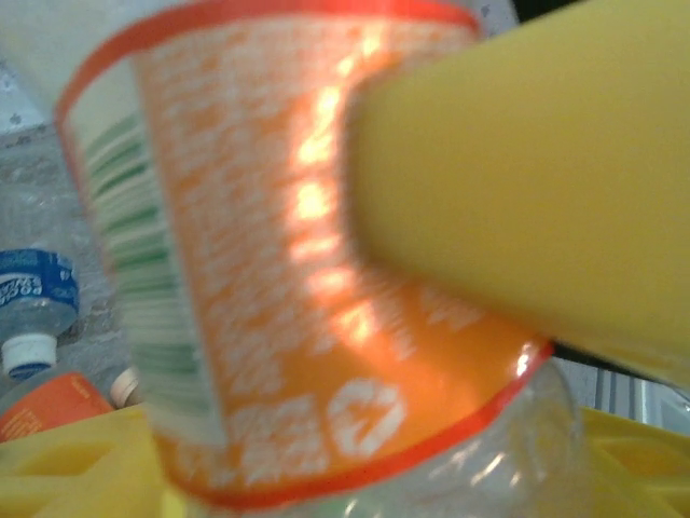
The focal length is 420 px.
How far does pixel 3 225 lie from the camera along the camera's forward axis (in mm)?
334

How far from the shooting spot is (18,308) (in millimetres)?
295

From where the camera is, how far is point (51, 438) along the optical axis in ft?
0.229

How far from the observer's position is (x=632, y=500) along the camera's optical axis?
0.175ft

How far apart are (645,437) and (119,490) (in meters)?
0.084

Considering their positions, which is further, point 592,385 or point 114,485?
point 592,385

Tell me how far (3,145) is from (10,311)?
0.841 feet

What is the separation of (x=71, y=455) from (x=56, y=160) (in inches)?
19.62

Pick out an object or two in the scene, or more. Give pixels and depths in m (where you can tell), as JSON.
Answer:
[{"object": "orange-wrapped bottle", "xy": [260, 271]}, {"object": "white cap", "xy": [30, 351], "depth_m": 0.289}]

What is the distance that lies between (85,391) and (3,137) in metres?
0.346

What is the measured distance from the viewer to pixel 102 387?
0.332 m

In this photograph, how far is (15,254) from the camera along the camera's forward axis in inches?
12.24

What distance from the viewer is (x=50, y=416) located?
0.833 ft

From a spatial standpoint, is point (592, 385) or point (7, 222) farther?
point (592, 385)

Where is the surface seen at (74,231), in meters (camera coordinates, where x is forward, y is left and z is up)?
(0.413, 0.271, 0.028)

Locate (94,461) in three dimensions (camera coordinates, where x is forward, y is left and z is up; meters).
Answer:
(0.069, 0.042, -0.033)

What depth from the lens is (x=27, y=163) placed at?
442 millimetres
